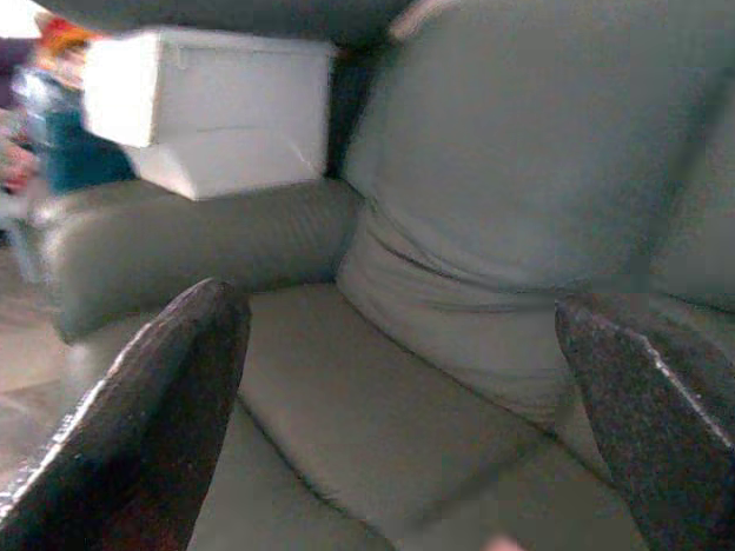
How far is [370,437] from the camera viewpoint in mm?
548

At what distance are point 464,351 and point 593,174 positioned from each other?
273mm

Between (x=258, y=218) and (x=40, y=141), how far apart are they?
24.26 inches

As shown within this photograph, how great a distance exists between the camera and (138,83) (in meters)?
0.86

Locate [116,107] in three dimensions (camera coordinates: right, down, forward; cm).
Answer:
(-50.0, -33.4, 94.0)

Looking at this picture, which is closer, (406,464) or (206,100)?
(406,464)

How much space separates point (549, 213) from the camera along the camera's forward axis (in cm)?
58.3

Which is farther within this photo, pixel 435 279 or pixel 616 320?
pixel 435 279

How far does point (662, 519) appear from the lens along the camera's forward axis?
7.0 centimetres

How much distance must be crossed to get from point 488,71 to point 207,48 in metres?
0.53

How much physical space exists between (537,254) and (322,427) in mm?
337

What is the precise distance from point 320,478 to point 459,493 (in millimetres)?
145

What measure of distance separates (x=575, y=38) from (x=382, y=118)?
427 millimetres

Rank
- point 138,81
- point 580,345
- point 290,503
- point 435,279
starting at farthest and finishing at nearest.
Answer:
1. point 138,81
2. point 435,279
3. point 290,503
4. point 580,345

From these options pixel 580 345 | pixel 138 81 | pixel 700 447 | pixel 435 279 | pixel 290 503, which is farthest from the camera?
pixel 138 81

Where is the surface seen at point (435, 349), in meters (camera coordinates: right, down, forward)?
(0.095, 0.103, 0.672)

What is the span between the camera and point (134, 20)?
2.779 ft

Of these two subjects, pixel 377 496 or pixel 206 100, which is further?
pixel 206 100

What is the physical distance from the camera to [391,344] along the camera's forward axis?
0.70 metres

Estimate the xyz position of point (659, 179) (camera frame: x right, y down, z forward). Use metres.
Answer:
(0.330, -0.109, 0.536)

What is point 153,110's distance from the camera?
84.3 cm

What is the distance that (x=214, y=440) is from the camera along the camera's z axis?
8.0 centimetres

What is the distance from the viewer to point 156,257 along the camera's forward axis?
846 millimetres
